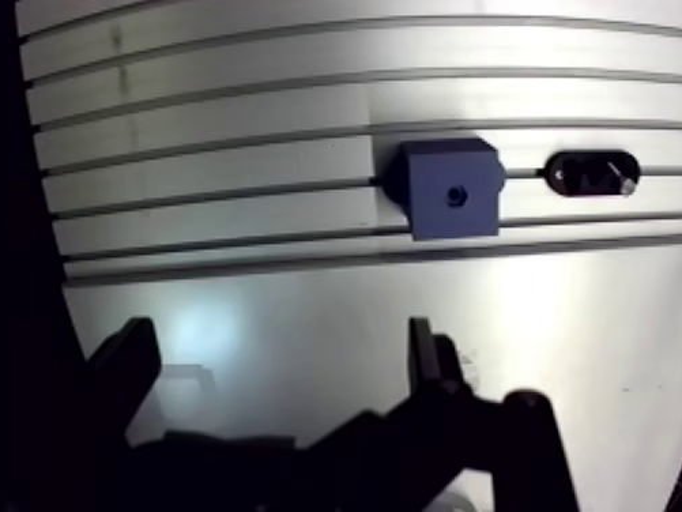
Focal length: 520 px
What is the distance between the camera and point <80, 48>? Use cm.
Roughly 45.1 cm.
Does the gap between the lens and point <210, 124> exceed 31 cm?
Yep.
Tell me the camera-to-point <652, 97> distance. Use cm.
Roughly 44.3 cm.
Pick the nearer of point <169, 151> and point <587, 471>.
Point <169, 151>.
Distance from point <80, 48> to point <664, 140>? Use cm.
Roughly 60.6 cm.
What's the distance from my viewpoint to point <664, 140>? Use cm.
Roughly 45.8 cm.
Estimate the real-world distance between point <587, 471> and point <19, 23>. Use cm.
Roughly 88.2 cm.
